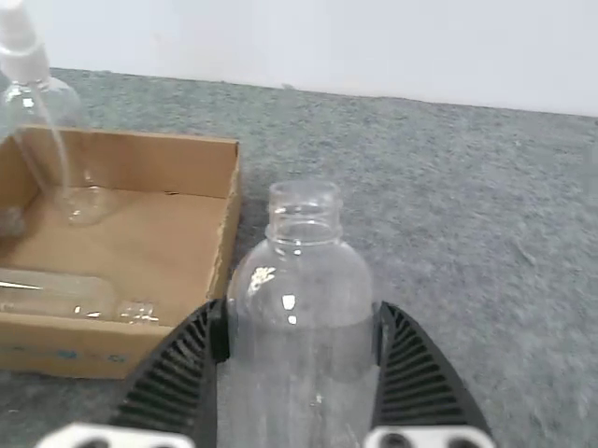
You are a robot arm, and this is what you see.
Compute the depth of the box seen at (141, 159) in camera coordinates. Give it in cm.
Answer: The box seen at (141, 159) sits about 29.4 cm away.
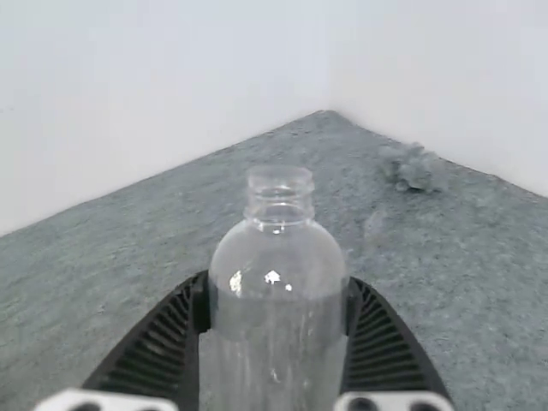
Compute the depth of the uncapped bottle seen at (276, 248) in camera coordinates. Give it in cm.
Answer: The uncapped bottle seen at (276, 248) sits about 12.0 cm away.
